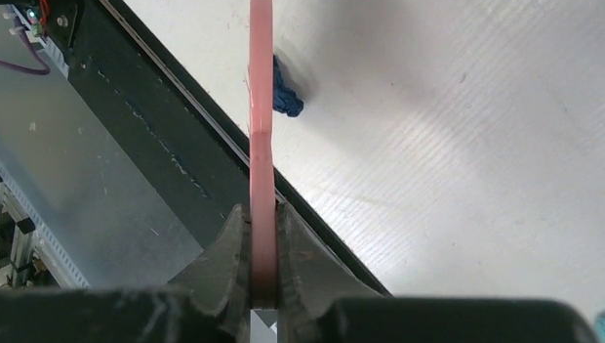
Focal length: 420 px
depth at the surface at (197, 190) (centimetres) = 46.2
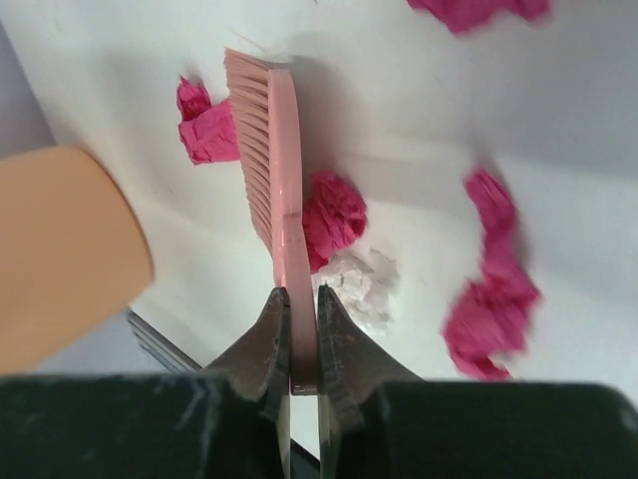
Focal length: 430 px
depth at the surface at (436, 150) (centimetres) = 17.8
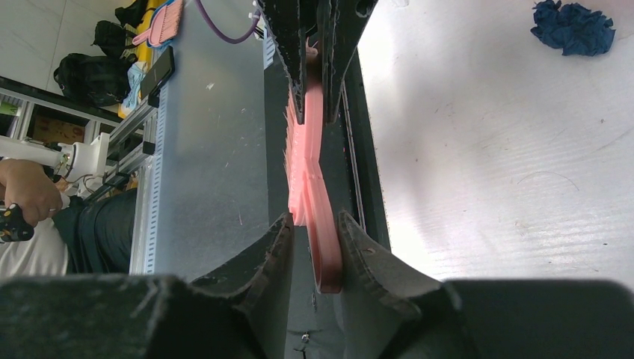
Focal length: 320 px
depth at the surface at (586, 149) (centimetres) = 21.9
